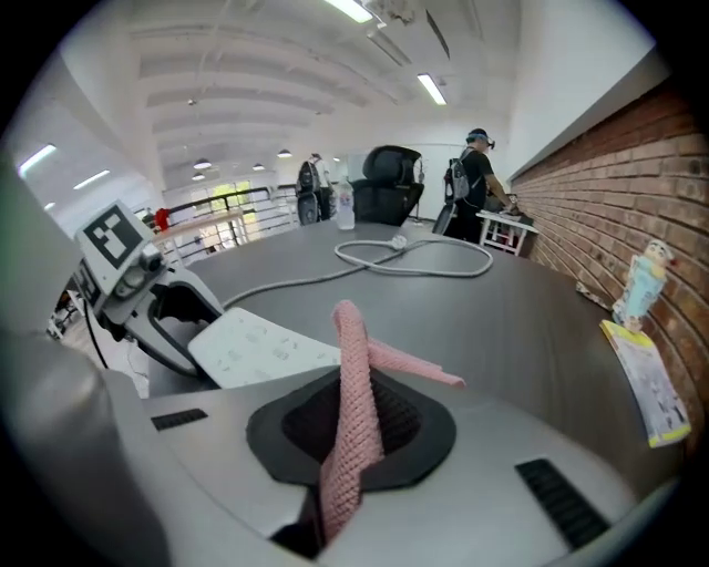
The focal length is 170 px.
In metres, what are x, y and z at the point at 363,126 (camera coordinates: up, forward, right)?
(4.803, 4.049, 0.228)

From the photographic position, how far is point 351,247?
1.515 feet

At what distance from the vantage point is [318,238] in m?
0.537

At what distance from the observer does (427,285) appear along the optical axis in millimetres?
293

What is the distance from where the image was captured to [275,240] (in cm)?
54.1

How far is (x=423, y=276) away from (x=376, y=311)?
0.486 feet

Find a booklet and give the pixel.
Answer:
(649, 383)

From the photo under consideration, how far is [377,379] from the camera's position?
0.262ft

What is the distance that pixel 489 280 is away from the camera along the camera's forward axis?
12.01 inches

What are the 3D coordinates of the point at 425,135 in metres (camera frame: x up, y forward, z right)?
(4.204, 3.664, 1.992)

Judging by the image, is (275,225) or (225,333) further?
(275,225)

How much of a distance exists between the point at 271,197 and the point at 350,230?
113.33 inches

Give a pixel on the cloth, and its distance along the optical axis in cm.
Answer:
(357,388), 7.8 cm

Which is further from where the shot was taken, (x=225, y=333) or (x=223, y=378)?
(x=225, y=333)

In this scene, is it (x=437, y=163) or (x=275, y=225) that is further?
(x=437, y=163)

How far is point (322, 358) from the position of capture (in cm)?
14.0

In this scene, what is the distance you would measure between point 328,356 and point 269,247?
0.456 m

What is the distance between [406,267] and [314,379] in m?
0.314

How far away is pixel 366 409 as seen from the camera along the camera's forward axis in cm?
7.0
